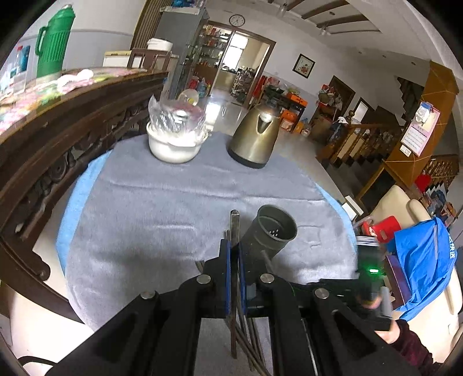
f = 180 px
Is the breadth of the brass kettle near [256, 136] smaller than 33 centimetres? (Y/N)
Answer:
Y
Between the white bowl near [174, 145] and the brass kettle near [256, 136], what's closest to the camera?
Answer:
white bowl
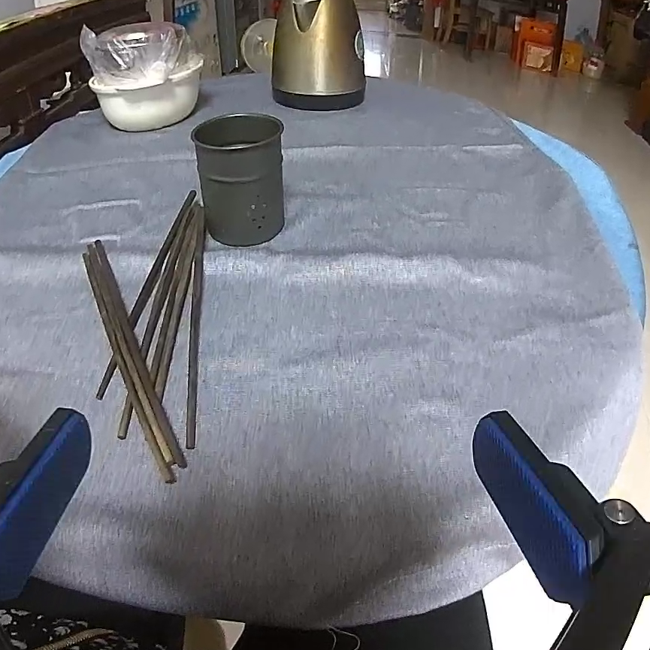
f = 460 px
Is the breadth of the dark metal utensil cup near [240, 179] smaller than 4 centimetres? (Y/N)
Answer:
N
Between the tabletop near [421, 346] and the dark metal utensil cup near [240, 179], what's closest to the camera?
Answer:
tabletop
